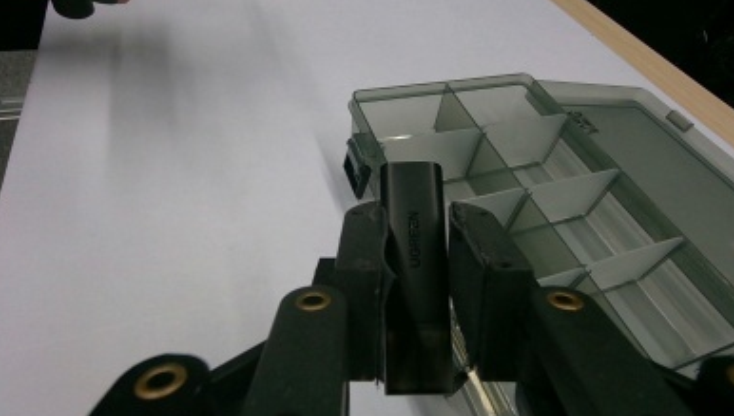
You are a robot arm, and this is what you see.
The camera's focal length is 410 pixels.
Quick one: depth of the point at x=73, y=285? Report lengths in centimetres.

19.9 centimetres

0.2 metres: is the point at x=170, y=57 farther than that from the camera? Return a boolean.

true

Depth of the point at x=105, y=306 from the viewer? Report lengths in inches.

7.6 inches

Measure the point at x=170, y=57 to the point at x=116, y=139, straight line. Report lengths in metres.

0.096 metres

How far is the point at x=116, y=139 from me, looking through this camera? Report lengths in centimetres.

26.3 centimetres

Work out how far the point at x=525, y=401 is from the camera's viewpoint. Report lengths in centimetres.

6.9 centimetres

